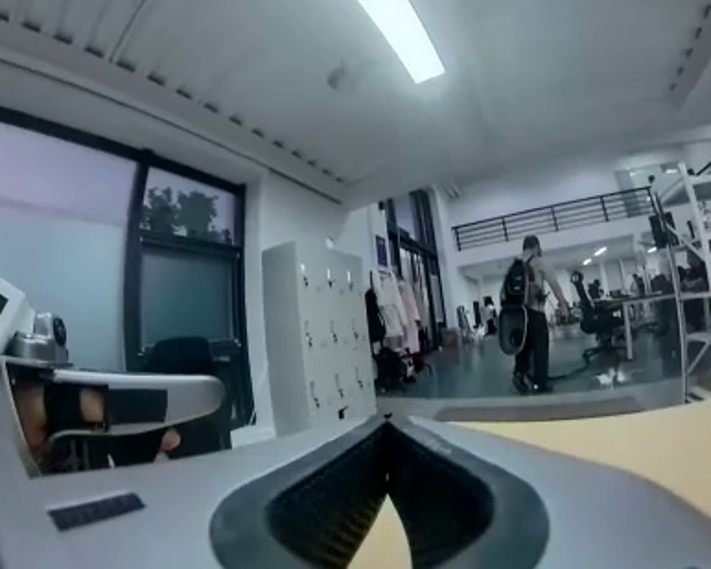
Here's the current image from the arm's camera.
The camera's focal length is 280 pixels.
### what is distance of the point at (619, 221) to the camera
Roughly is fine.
It's about 139 inches away.

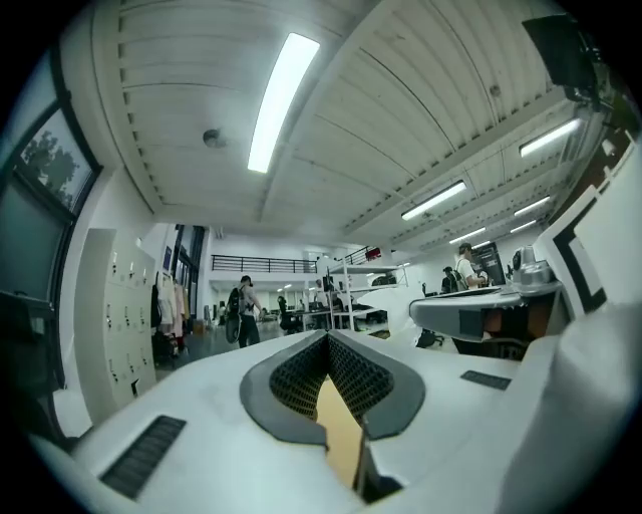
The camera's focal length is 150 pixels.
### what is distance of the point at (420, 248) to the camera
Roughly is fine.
It's about 196 inches away.

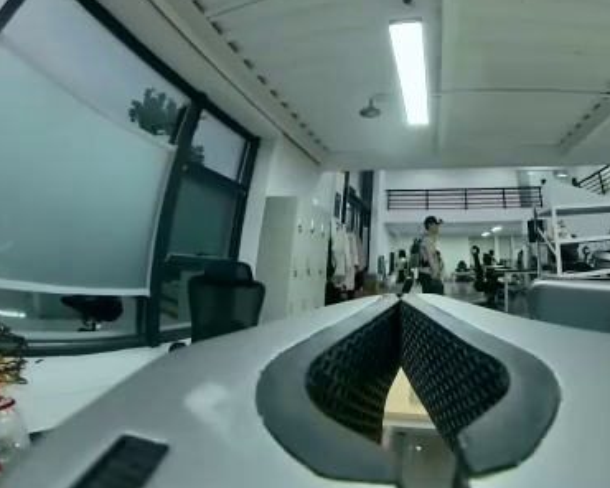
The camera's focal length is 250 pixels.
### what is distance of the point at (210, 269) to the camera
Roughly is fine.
It's about 67 inches away.

